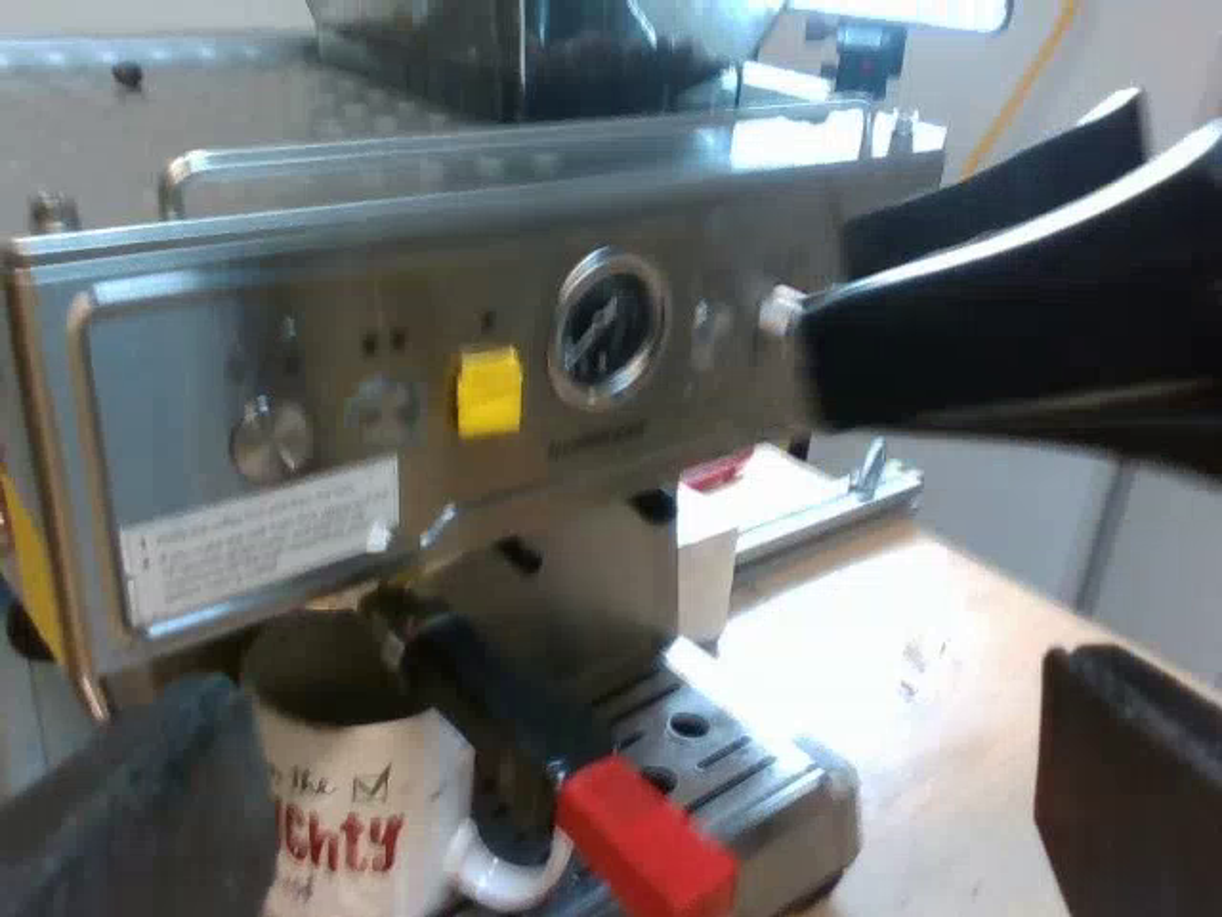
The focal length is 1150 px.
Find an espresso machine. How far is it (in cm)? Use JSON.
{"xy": [382, 325], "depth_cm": 27.7}
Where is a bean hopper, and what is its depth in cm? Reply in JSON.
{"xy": [535, 48], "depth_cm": 35.9}
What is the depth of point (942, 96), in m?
1.52
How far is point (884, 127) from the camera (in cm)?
40.5
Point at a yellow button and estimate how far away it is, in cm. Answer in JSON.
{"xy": [487, 390], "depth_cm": 30.2}
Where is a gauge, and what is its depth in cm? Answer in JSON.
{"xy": [608, 329], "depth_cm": 32.9}
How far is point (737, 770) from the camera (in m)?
0.51
